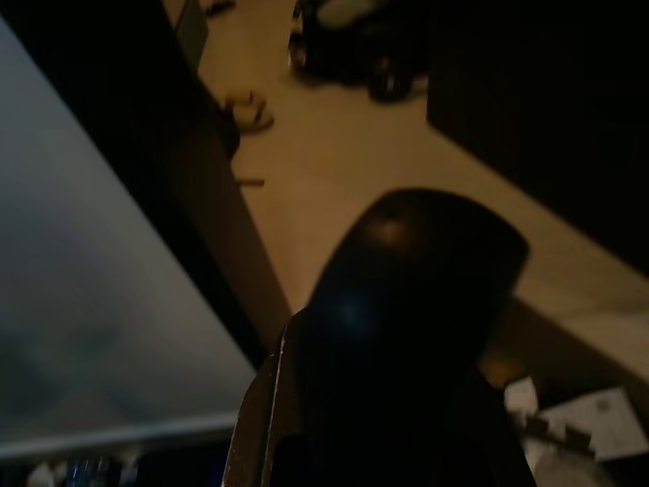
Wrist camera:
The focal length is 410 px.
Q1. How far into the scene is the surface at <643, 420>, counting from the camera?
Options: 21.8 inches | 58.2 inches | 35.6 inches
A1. 21.8 inches

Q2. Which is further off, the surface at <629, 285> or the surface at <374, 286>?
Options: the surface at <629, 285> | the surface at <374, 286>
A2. the surface at <629, 285>

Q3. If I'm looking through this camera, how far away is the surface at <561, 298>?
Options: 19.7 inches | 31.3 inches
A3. 31.3 inches

